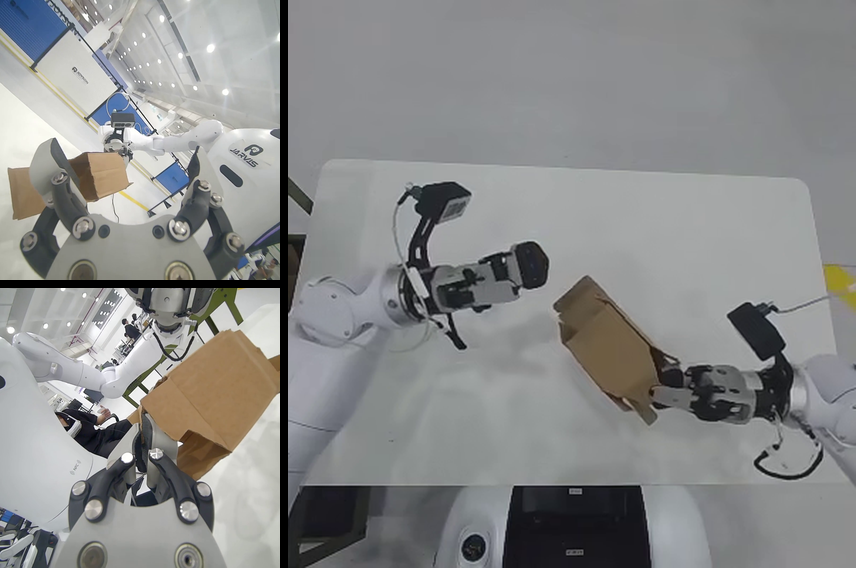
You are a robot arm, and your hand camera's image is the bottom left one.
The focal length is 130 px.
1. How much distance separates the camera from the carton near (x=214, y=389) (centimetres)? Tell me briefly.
Roughly 10.1 centimeters from the viewpoint.
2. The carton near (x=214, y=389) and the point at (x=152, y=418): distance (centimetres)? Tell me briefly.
About 5.8 centimeters apart.
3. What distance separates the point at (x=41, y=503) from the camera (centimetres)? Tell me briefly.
Depth: 26.2 centimeters.
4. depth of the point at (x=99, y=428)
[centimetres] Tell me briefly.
Estimated at 120.9 centimeters.
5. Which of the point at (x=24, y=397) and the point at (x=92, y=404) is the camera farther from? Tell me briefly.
The point at (x=92, y=404) is further away.
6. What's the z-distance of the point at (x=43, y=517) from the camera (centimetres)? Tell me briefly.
The point at (x=43, y=517) sits about 27.3 centimeters away.
